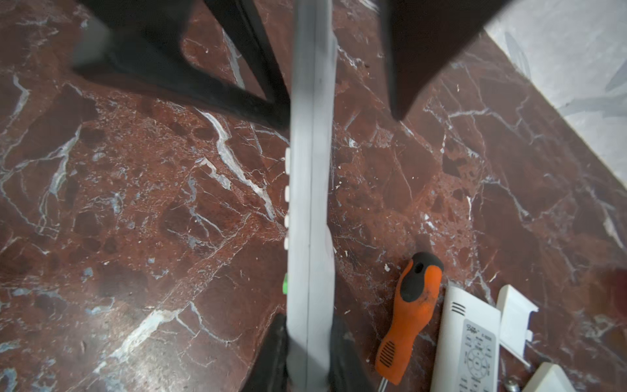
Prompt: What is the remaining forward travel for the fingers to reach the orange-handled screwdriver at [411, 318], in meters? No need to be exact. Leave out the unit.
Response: 0.05

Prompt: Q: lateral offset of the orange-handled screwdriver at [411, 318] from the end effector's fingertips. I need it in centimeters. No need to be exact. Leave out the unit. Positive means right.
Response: 9

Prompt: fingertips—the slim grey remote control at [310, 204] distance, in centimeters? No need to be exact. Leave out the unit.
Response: 5

